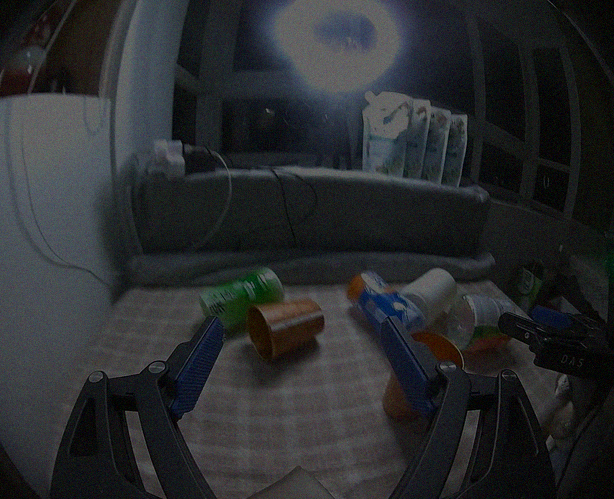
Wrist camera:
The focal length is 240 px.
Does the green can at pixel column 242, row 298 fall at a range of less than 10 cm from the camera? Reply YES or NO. NO
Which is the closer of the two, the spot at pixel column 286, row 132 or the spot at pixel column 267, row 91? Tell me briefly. The spot at pixel column 267, row 91, it seems.
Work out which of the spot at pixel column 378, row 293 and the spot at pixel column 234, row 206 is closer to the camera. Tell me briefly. That would be the spot at pixel column 378, row 293.
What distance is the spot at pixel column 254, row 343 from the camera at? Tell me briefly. Looks like 29.1 cm.
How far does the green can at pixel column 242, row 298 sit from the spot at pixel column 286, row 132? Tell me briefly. ~100.8 cm
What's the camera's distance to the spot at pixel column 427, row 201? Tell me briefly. 43.6 cm, roughly.
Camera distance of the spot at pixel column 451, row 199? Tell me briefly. 43.7 cm.
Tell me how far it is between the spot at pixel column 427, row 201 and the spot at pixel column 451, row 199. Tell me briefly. About 6.8 cm.
